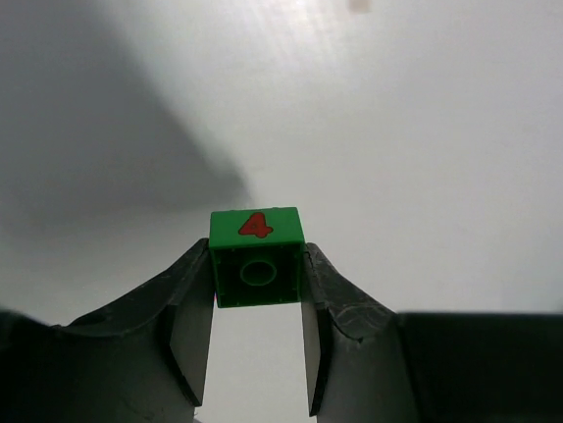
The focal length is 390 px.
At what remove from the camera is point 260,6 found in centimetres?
13.9

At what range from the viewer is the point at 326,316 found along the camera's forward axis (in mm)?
79

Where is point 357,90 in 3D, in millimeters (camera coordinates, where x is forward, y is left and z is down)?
(169, -33, -53)

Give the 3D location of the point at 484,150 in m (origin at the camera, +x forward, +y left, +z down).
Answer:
(0.211, -0.111, -0.033)

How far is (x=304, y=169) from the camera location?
18.4cm

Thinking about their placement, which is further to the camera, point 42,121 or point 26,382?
point 42,121

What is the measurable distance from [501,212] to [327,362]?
0.716 ft

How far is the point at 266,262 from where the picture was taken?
13.1 centimetres

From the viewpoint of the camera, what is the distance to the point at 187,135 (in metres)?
0.159

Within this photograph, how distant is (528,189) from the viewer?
0.788 feet

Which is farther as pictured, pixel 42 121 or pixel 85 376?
pixel 42 121

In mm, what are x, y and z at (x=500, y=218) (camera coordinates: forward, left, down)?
(248, -141, 4)

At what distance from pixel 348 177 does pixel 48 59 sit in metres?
0.136

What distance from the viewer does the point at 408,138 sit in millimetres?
192

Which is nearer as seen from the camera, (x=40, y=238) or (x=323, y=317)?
(x=323, y=317)

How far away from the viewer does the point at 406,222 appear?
0.225m

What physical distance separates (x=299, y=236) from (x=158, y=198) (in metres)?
0.075

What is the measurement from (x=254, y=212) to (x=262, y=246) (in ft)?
0.046

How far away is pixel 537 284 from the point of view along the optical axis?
0.309 meters

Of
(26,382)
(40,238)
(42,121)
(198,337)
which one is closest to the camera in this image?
(26,382)

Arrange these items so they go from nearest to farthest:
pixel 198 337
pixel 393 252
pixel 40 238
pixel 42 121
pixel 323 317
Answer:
pixel 323 317
pixel 198 337
pixel 42 121
pixel 40 238
pixel 393 252

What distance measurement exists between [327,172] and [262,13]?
78mm

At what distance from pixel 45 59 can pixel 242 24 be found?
7.0cm
